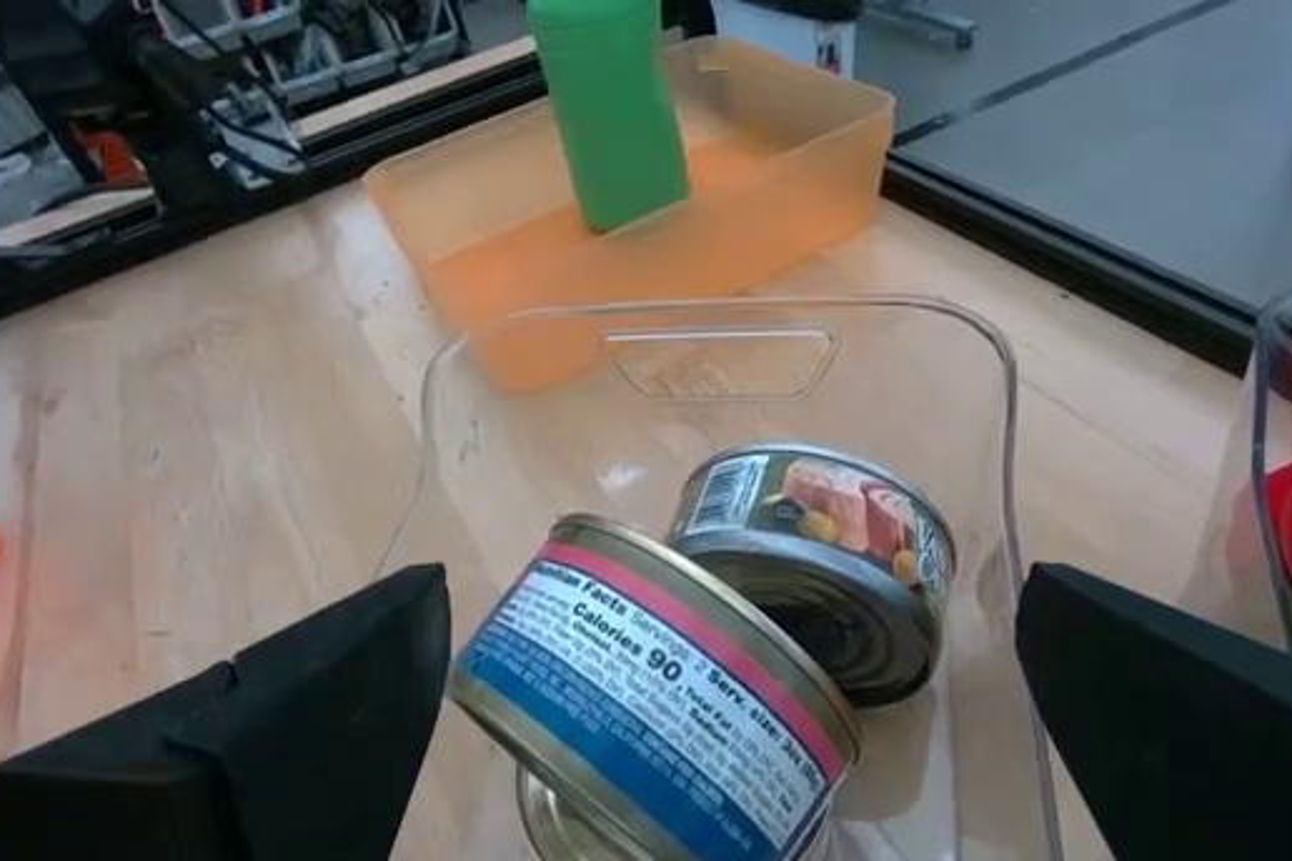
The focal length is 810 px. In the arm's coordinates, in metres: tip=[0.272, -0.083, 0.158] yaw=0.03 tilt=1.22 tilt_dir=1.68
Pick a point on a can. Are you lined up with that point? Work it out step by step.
Can: at (644, 692)
Going straight down, the gripper lands at: (773, 782)
Offset right in the picture ≈ -0.020 m
Offset up in the picture ≈ 0.011 m
Picture right, in the arm's axes = (cos(yaw), sin(yaw)) = (cos(0.03), sin(0.03)) = (1.000, 0.030)
Picture up, in the arm's axes = (-sin(yaw), cos(yaw)) = (-0.030, 1.000)
Move = offset right × picture right + offset up × picture up = -0.020 × (1.000, 0.030) + 0.011 × (-0.030, 1.000) = (-0.020, 0.010) m
New position = tip + move = (0.272, -0.083) + (-0.020, 0.010) = (0.252, -0.073) m
Distance to move = √((-0.020)² + 0.010²) = 0.022 m
Lined up (within 0.02 m)? 0.022 ≥ 0.02, so no
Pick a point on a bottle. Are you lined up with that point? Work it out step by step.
Bottle: at (594, 36)
Going straight down, the gripper lands at: (773, 782)
Offset right in the picture ≈ -0.047 m
Offset up in the picture ≈ 0.384 m
Picture right, in the arm's axes = (cos(yaw), sin(yaw)) = (cos(0.03), sin(0.03)) = (1.000, 0.030)
Picture up, in the arm's axes = (-sin(yaw), cos(yaw)) = (-0.030, 1.000)
Move = offset right × picture right + offset up × picture up = -0.047 × (1.000, 0.030) + 0.384 × (-0.030, 1.000) = (-0.059, 0.383) m
New position = tip + move = (0.272, -0.083) + (-0.059, 0.383) = (0.213, 0.300) m
Distance to move = √((-0.059)² + 0.383²) = 0.388 m
Lined up (within 0.02 m)? 0.388 ≥ 0.02, so no
